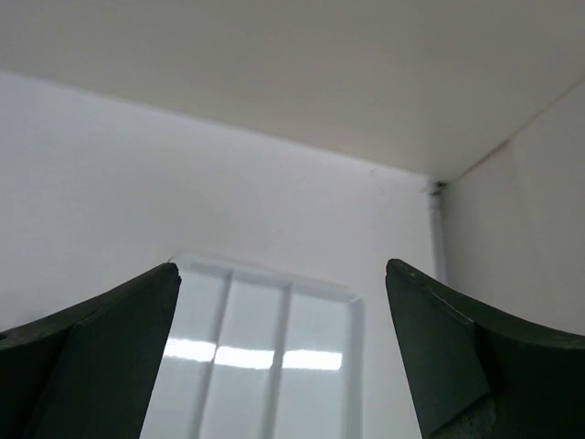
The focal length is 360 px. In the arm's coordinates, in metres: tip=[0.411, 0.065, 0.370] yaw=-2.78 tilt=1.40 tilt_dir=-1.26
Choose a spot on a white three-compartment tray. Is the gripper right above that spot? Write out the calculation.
White three-compartment tray: at (260, 363)
Going straight down, the gripper lands at: (218, 373)
Error right in the picture ≈ 0.052 m
Error up in the picture ≈ 0.012 m
Picture right, in the arm's axes = (cos(yaw), sin(yaw)) = (cos(-2.78), sin(-2.78)) = (-0.935, -0.354)
Picture up, in the arm's axes = (-sin(yaw), cos(yaw)) = (0.354, -0.935)
Move = error right × picture right + error up × picture up = 0.052 × (-0.935, -0.354) + 0.012 × (0.354, -0.935) = (-0.044, -0.030) m
New position = tip + move = (0.411, 0.065) + (-0.044, -0.030) = (0.367, 0.035) m
Length of the move = √((-0.044)² + (-0.030)²) = 0.053 m
Lined up (within 0.02 m)? 0.053 ≥ 0.02, so no
